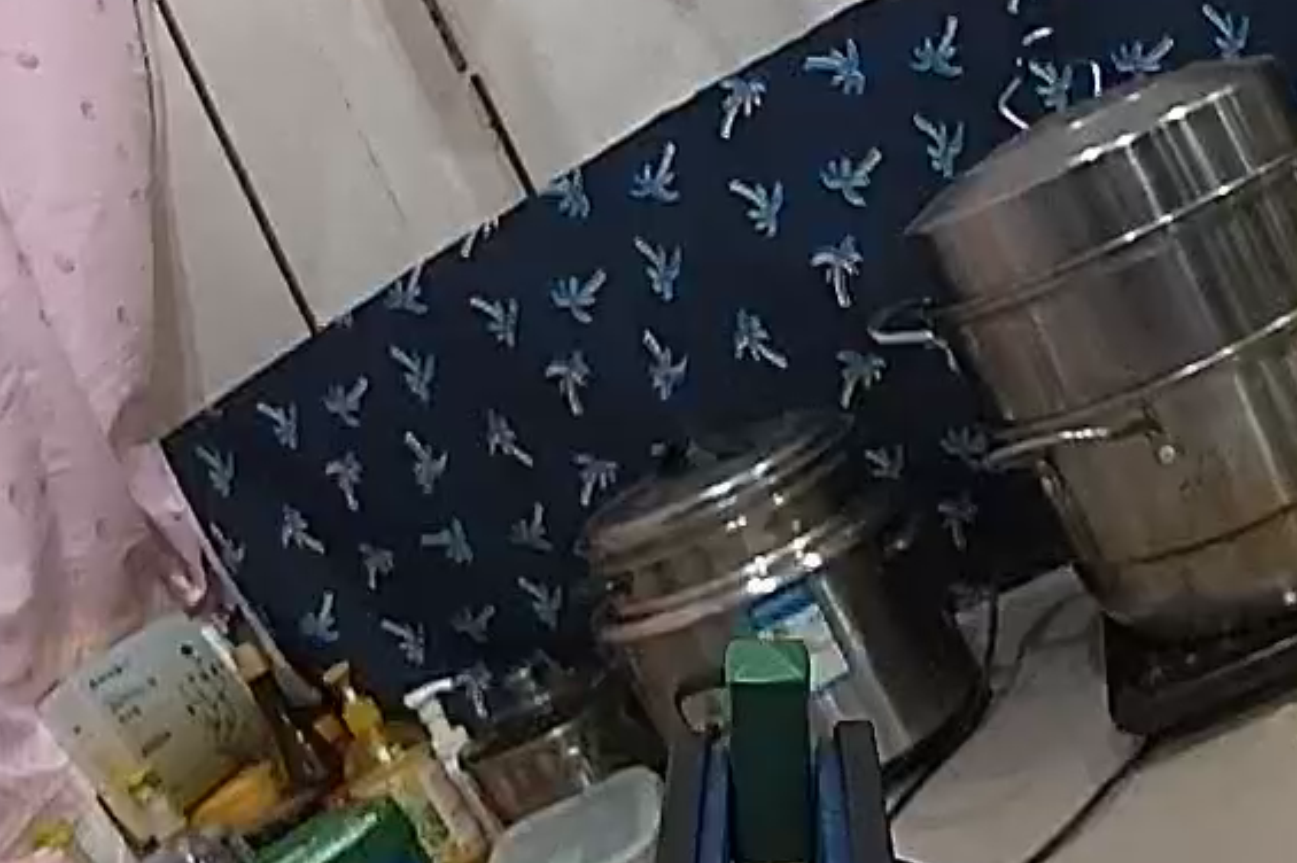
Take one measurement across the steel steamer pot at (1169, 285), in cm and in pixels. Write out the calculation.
Real size ≈ 33.2 cm
Opposite edges: (1133, 85), (1269, 617)
Apparent size = √((1269 − 1133)² + (617 − 85)²) = 549 px
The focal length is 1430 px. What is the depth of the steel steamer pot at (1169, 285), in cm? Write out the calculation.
Distance = focal length × real size / apparent size = 1430 × 33.2 / 549 = 86.5 cm
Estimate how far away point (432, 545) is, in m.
1.358
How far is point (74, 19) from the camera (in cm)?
129.0
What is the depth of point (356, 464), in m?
1.346
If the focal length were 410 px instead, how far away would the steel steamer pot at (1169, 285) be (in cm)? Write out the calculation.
Distance = focal length × real size / apparent size = 410 × 33.2 / 549 = 24.8 cm
